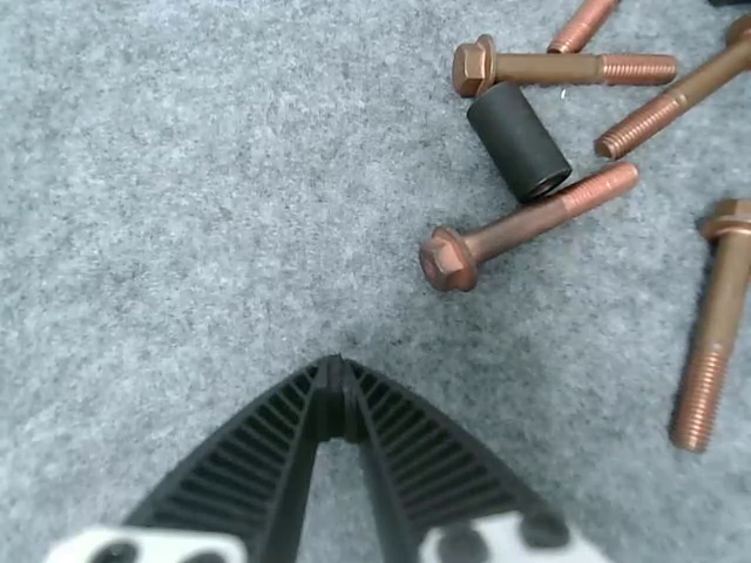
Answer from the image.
Roughly how far is the grey worktop located at (x=166, y=176) from the black sleeve located at (x=519, y=140) in the actual scene?
(1) 11 cm
(2) 7 cm
(3) 3 cm
(4) 5 cm

(1) 11 cm

What is the maximum extent of the black sleeve located at (x=519, y=140)?
(1) 4 cm
(2) 6 cm
(3) 2 cm
(4) 10 cm

(1) 4 cm

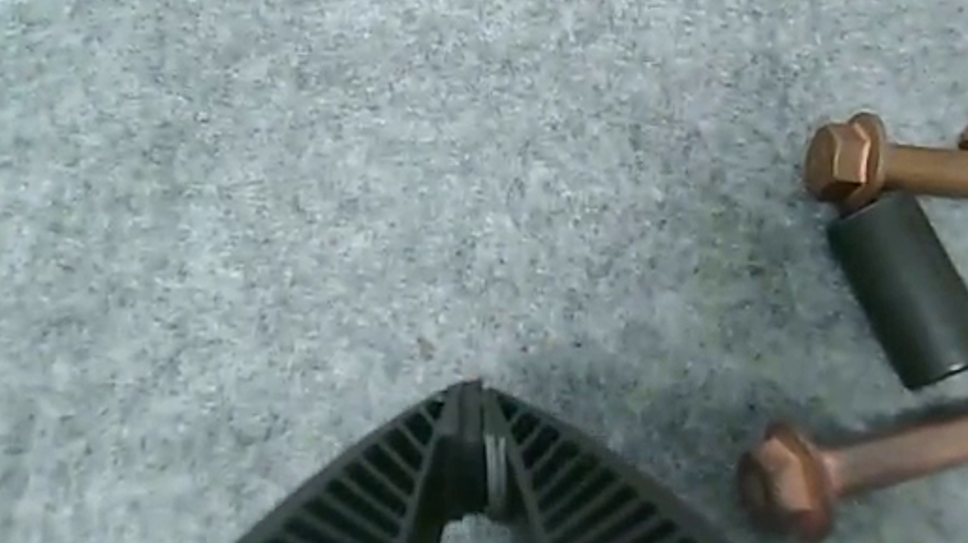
What is the maximum extent of the sleeve located at (x=908, y=290)?
(1) 3 cm
(2) 2 cm
(3) 12 cm
(4) 6 cm

(1) 3 cm

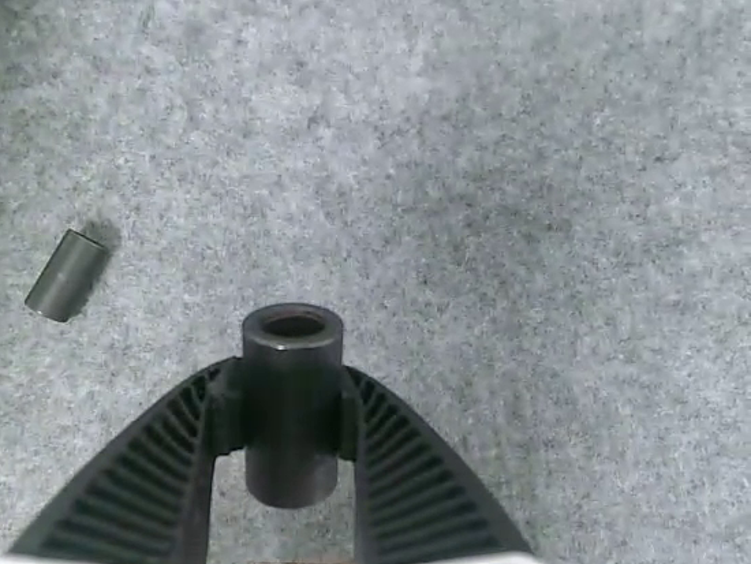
What is the maximum extent of the loose sleeve located at (x=66, y=275)?
(1) 2 cm
(2) 4 cm

(2) 4 cm

